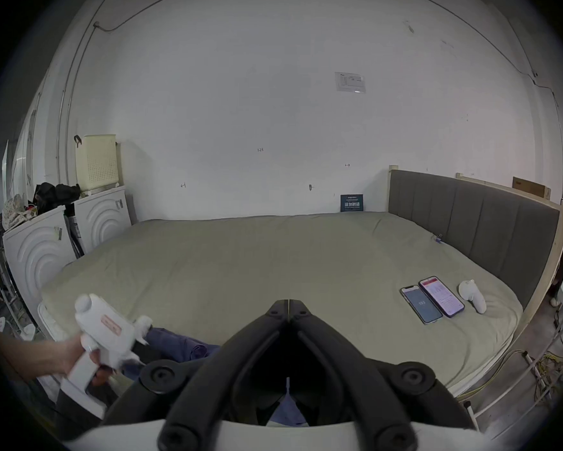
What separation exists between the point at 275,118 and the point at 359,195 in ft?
2.690

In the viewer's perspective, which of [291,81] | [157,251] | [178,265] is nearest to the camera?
[178,265]

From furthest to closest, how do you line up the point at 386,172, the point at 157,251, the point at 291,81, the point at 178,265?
the point at 386,172
the point at 291,81
the point at 157,251
the point at 178,265

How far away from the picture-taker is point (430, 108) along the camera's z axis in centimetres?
97.1

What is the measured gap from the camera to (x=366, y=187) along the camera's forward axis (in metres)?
1.234

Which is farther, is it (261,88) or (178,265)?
(261,88)

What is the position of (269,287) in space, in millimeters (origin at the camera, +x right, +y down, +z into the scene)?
(-37, 183, 522)

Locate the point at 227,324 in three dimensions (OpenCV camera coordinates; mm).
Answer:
(-133, 238, 388)

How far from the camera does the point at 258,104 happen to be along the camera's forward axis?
42.32 inches

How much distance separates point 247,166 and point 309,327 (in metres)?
1.258

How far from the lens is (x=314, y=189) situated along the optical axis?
125.6 centimetres

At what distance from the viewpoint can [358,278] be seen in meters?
0.516

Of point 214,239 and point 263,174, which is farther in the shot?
point 263,174

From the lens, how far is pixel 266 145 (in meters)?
1.171

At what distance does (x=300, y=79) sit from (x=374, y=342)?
144.9cm

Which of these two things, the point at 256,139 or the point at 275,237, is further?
the point at 256,139

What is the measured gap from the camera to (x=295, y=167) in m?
1.212

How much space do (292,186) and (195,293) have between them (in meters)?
0.966

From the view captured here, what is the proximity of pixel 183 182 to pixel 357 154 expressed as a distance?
132.0 cm

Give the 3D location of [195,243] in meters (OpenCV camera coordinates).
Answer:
(-0.427, 0.091, 0.836)

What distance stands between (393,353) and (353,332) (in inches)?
4.21

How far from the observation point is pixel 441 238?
0.600m

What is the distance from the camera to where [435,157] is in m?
1.110
